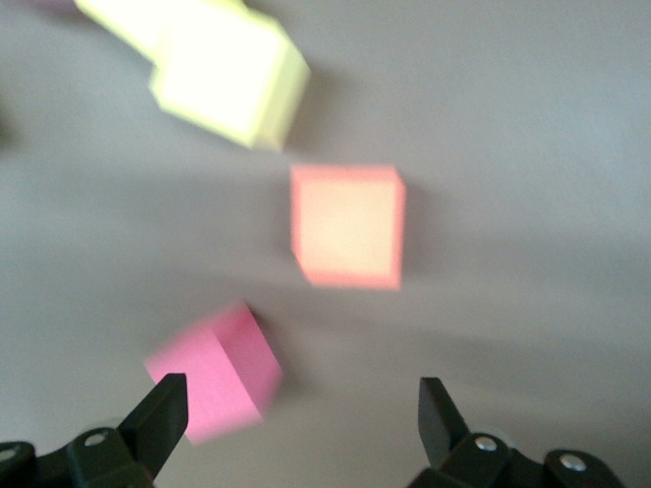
- What is the depth gap between the gripper fingertips and the pink block at x=227, y=360, along the approach direction only?
- 8.9 cm
- Looking down the gripper's axis, how far ahead of the tips is the orange block at x=347, y=208?
- 6.5 cm
- Give the horizontal offset in the image from the fingertips to the pink block at x=227, y=360.
- Left: 5.5 cm
- To center the gripper on the orange block at x=347, y=208, go left or right?
- Right
- Aligning with the yellow block at x=231, y=75. Lateral correction? Vertical correction?
- Left: 4.3 cm / up: 15.1 cm
- Based on the wrist camera, what up or down move of the end effector aligns it with the orange block at x=347, y=208?
- Up: 7.9 cm
- So how far away from us is the yellow block at x=231, y=75 in this picture?
- 21.3 cm
